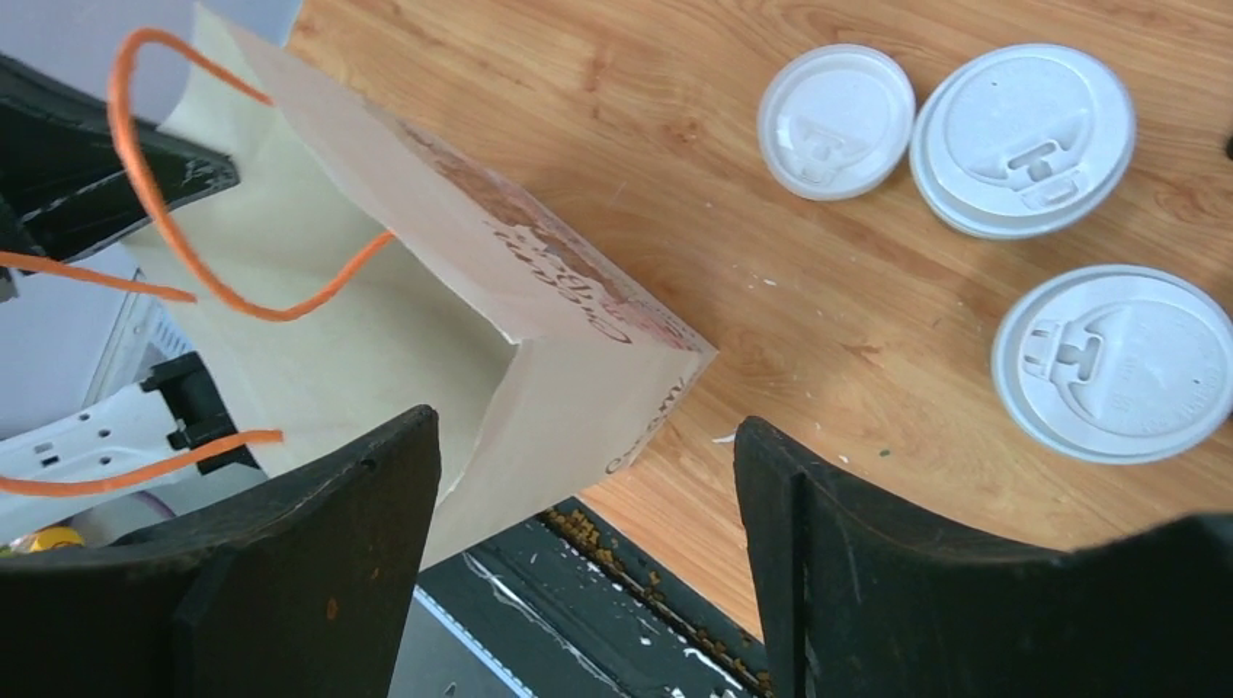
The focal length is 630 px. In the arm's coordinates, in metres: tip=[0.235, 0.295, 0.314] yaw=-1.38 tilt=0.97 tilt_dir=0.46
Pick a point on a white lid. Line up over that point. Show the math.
White lid: at (836, 109)
Going straight down, the gripper lands at: (765, 388)
Gap right in the picture ≈ 0.052 m
Gap up in the picture ≈ 0.174 m
Picture right, in the arm's axes = (cos(yaw), sin(yaw)) = (cos(-1.38), sin(-1.38)) = (0.190, -0.982)
Picture up, in the arm's axes = (-sin(yaw), cos(yaw)) = (0.982, 0.190)
Move = gap right × picture right + gap up × picture up = 0.052 × (0.190, -0.982) + 0.174 × (0.982, 0.190) = (0.181, -0.018) m
New position = tip + move = (0.235, 0.295) + (0.181, -0.018) = (0.416, 0.277) m
Length of the move = √(0.181² + (-0.018)²) = 0.182 m
Already lined up (within 0.02 m)? 0.182 ≥ 0.02, so no
